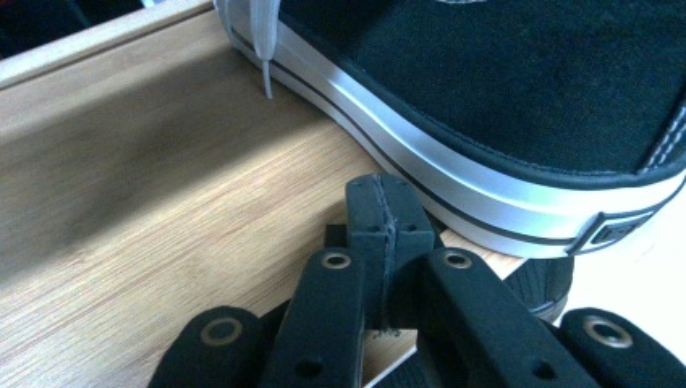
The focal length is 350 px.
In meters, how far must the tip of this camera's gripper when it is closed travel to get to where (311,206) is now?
0.022

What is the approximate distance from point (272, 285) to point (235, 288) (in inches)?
0.45

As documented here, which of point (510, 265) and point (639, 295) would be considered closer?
point (510, 265)

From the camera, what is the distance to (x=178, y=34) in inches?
7.49

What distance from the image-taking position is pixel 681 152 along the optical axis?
7.0 cm

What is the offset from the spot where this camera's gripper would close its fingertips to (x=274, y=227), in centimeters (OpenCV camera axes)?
(-3.2, 0.3, 0.3)

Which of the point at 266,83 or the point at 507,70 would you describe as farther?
the point at 266,83

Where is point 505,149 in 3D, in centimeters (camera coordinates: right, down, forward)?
(3.6, -1.0, 7.8)

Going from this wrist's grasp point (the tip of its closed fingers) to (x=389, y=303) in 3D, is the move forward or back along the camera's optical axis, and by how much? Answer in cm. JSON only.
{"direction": "back", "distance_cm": 3.5}

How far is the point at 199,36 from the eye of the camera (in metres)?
0.188

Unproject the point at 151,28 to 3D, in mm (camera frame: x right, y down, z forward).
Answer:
(-107, -93, 195)

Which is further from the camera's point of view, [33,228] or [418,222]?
[33,228]

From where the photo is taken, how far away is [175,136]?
146mm

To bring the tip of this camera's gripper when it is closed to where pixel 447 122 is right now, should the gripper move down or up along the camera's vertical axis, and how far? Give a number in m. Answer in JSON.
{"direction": "up", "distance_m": 0.025}

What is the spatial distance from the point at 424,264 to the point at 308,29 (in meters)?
0.089

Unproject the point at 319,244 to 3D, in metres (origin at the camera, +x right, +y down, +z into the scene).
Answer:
(-0.007, 0.016, 0.111)

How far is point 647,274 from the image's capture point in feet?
0.890

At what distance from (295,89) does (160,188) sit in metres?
0.066

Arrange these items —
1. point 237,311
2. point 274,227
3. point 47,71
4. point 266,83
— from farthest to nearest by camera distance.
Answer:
point 47,71 > point 266,83 > point 274,227 > point 237,311

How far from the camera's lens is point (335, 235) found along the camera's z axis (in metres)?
0.088

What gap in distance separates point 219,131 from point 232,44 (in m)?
0.063

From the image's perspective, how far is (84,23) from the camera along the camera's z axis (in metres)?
1.171

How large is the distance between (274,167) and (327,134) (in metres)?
0.025

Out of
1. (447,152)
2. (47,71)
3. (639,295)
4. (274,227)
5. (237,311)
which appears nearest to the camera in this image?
(237,311)

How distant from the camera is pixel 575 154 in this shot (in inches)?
2.85

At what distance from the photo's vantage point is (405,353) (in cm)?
7.7
